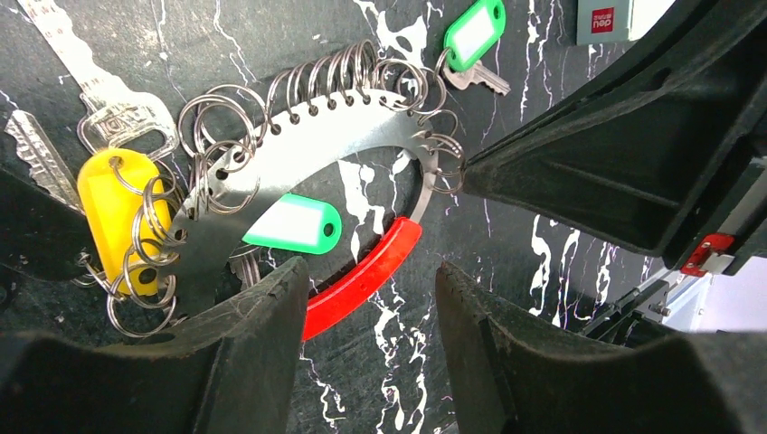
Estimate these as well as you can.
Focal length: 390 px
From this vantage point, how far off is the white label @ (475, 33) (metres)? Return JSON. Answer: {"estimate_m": 0.188}
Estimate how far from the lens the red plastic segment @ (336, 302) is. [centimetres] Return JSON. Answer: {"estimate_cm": 17.4}
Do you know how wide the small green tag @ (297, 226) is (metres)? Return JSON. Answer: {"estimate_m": 0.022}
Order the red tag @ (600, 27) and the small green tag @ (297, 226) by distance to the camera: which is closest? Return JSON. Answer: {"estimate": "small green tag"}
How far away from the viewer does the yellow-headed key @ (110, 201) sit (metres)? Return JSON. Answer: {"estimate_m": 0.114}
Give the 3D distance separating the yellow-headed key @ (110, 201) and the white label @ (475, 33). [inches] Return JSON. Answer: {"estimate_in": 6.7}
